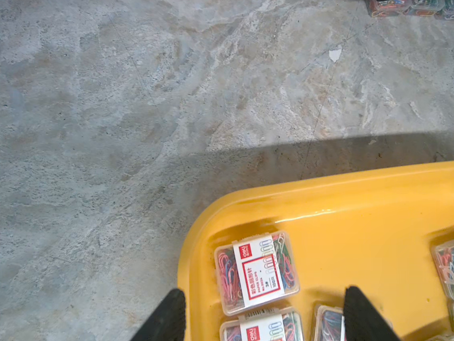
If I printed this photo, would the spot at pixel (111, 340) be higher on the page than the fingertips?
No

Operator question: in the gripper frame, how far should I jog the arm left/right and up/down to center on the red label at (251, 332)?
Left by 0.010 m, down by 0.134 m

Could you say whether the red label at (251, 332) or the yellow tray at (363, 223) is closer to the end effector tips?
The red label

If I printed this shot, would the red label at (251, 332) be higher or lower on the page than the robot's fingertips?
Lower

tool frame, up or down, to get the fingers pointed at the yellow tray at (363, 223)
Down

